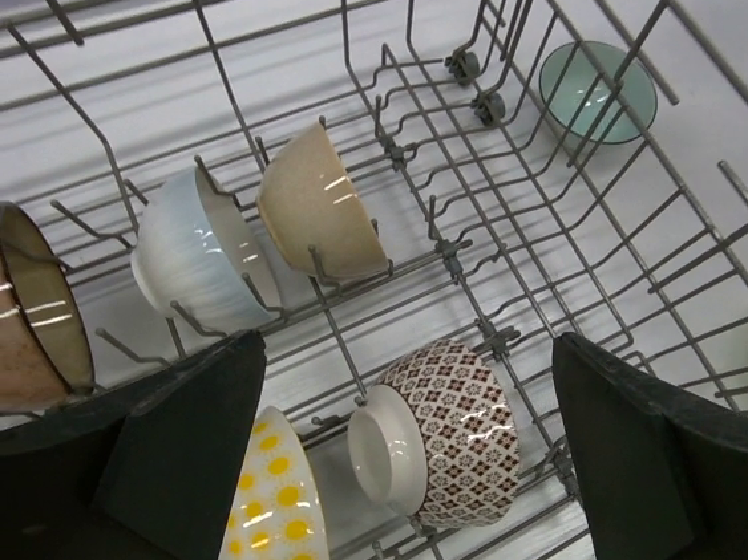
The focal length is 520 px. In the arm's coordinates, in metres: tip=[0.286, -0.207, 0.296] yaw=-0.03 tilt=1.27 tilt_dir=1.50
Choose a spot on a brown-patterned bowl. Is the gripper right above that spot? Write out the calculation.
Brown-patterned bowl: pixel (465, 435)
Spot straight below the gripper: (390, 408)
Error right in the image ~ 0.038 m
Error up in the image ~ -0.015 m
Image right, in the arm's axes = (cos(yaw), sin(yaw)) = (cos(-0.03), sin(-0.03)) = (1.000, -0.030)
Image up, in the arm's axes = (-sin(yaw), cos(yaw)) = (0.030, 1.000)
Move = error right * image right + error up * image up = 0.038 * (1.000, -0.030) + (-0.015) * (0.030, 1.000) = (0.038, -0.016) m
New position = tip + move = (0.286, -0.207) + (0.038, -0.016) = (0.324, -0.223) m
Length of the move = sqrt(0.038**2 + (-0.016)**2) = 0.041 m
Lined up (within 0.02 m)? 0.041 >= 0.02, so no
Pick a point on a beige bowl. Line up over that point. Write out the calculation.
Beige bowl: pixel (320, 201)
Spot straight below the gripper: (390, 408)
Error right in the image ~ -0.046 m
Error up in the image ~ 0.129 m
Image right, in the arm's axes = (cos(yaw), sin(yaw)) = (cos(-0.03), sin(-0.03)) = (1.000, -0.030)
Image up, in the arm's axes = (-sin(yaw), cos(yaw)) = (0.030, 1.000)
Move = error right * image right + error up * image up = -0.046 * (1.000, -0.030) + 0.129 * (0.030, 1.000) = (-0.042, 0.130) m
New position = tip + move = (0.286, -0.207) + (-0.042, 0.130) = (0.244, -0.077) m
Length of the move = sqrt((-0.042)**2 + 0.130**2) = 0.137 m
Lined up before the move (within 0.02 m)? 0.137 >= 0.02, so no
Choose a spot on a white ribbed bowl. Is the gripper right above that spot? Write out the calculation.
White ribbed bowl: pixel (201, 250)
Spot straight below the gripper: (390, 408)
Error right in the image ~ -0.113 m
Error up in the image ~ 0.091 m
Image right, in the arm's axes = (cos(yaw), sin(yaw)) = (cos(-0.03), sin(-0.03)) = (1.000, -0.030)
Image up, in the arm's axes = (-sin(yaw), cos(yaw)) = (0.030, 1.000)
Move = error right * image right + error up * image up = -0.113 * (1.000, -0.030) + 0.091 * (0.030, 1.000) = (-0.110, 0.094) m
New position = tip + move = (0.286, -0.207) + (-0.110, 0.094) = (0.176, -0.113) m
Length of the move = sqrt((-0.110)**2 + 0.094**2) = 0.145 m
Lined up (within 0.02 m)? 0.145 >= 0.02, so no
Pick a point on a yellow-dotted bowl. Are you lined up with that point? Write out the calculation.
Yellow-dotted bowl: pixel (273, 515)
Spot straight below the gripper: (390, 408)
Error right in the image ~ -0.056 m
Error up in the image ~ -0.053 m
Image right, in the arm's axes = (cos(yaw), sin(yaw)) = (cos(-0.03), sin(-0.03)) = (1.000, -0.030)
Image up, in the arm's axes = (-sin(yaw), cos(yaw)) = (0.030, 1.000)
Move = error right * image right + error up * image up = -0.056 * (1.000, -0.030) + (-0.053) * (0.030, 1.000) = (-0.058, -0.051) m
New position = tip + move = (0.286, -0.207) + (-0.058, -0.051) = (0.228, -0.258) m
Length of the move = sqrt((-0.058)**2 + (-0.051)**2) = 0.077 m
Lined up (within 0.02 m)? 0.077 >= 0.02, so no
